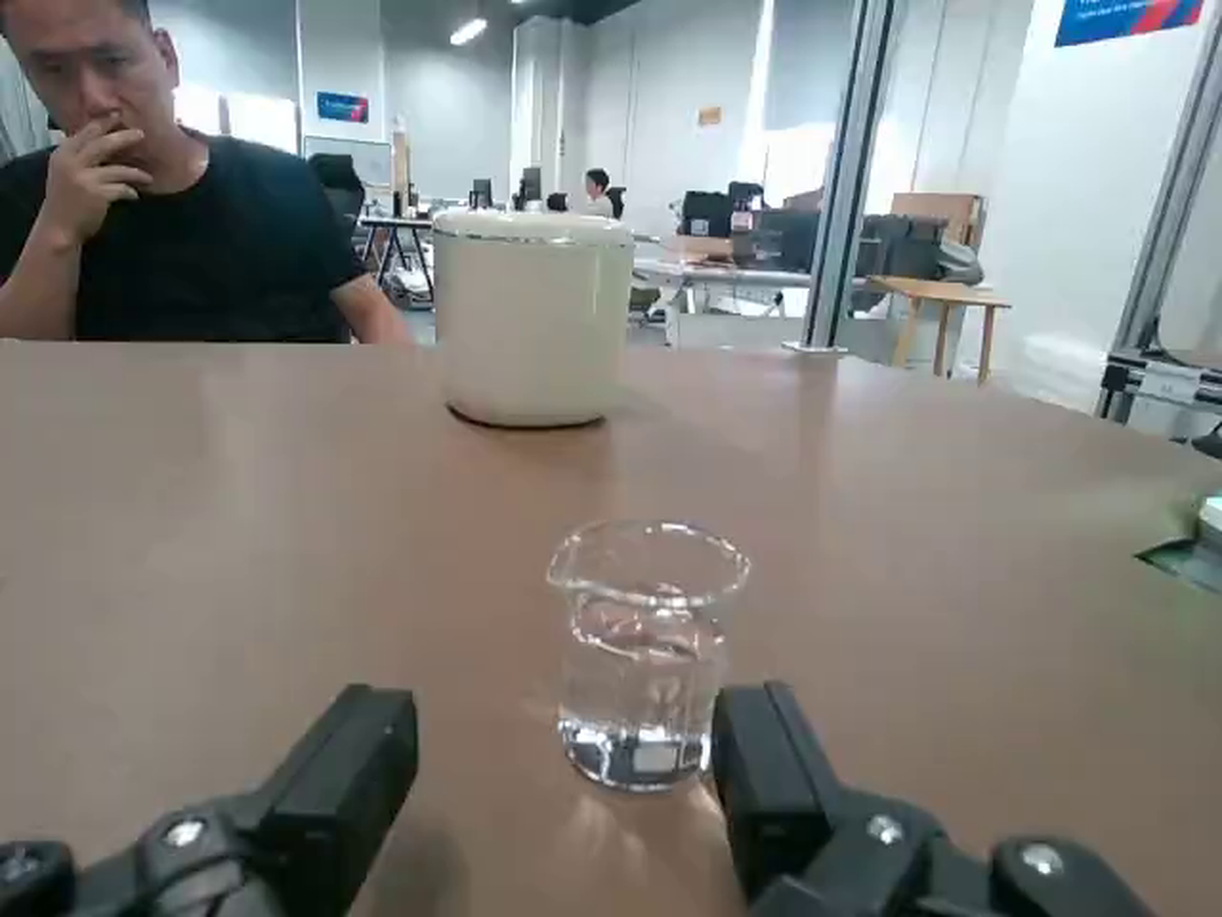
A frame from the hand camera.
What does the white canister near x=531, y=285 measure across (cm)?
About 12.7 cm.

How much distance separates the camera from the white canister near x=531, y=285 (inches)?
The white canister near x=531, y=285 sits about 18.2 in away.

